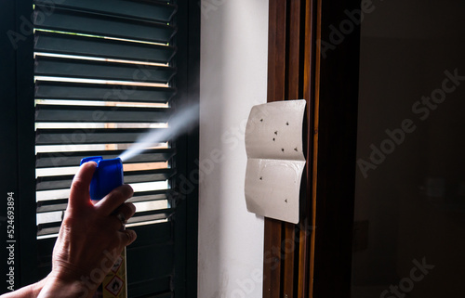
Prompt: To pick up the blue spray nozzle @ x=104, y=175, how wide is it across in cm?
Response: 6.5 centimetres, roughly.

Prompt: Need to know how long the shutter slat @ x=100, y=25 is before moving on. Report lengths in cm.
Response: I'd guess 31.4 centimetres.

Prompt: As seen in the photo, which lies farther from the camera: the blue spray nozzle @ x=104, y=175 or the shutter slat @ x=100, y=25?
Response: The shutter slat is further.

